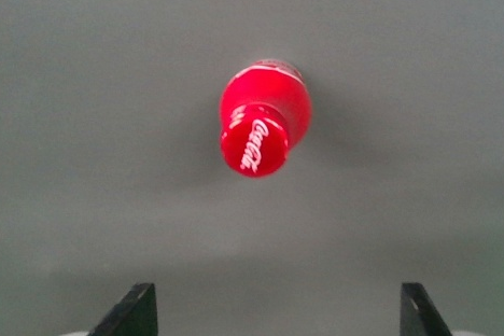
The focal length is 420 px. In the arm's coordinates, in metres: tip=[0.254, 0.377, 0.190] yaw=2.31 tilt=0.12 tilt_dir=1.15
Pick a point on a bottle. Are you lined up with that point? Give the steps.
Bottle: pixel (263, 128)
Going straight down, the gripper lands at: (277, 154)
Gap right in the picture ≈ -0.003 m
Gap up in the picture ≈ 0.053 m
Picture right, in the arm's axes = (cos(yaw), sin(yaw)) = (cos(2.31), sin(2.31)) = (-0.674, 0.739)
Picture up, in the arm's axes = (-sin(yaw), cos(yaw)) = (-0.739, -0.674)
Move = gap right × picture right + gap up × picture up = -0.003 × (-0.674, 0.739) + 0.053 × (-0.739, -0.674) = (-0.037, -0.038) m
Target = tip + move = (0.254, 0.377) + (-0.037, -0.038) = (0.217, 0.339) m
Distance to move = √((-0.037)² + (-0.038)²) = 0.053 m
Lined up (within 0.02 m)? 0.053 ≥ 0.02, so no
